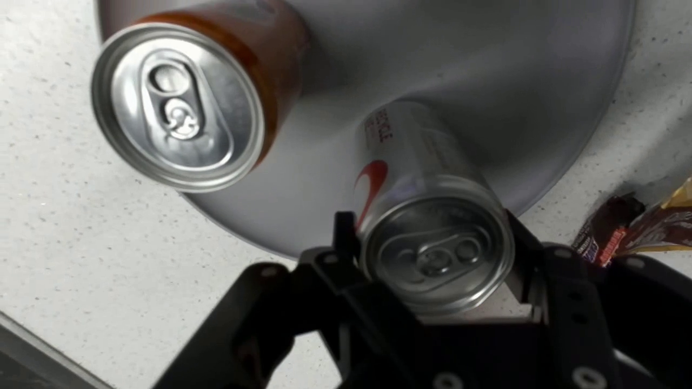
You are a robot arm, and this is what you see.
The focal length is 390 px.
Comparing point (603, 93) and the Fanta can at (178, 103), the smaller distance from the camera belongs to the Fanta can at (178, 103).
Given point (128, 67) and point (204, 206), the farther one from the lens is point (204, 206).
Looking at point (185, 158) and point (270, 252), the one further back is point (270, 252).
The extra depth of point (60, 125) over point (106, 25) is 4.3 cm.
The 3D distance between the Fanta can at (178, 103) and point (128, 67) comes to 1.7 cm.
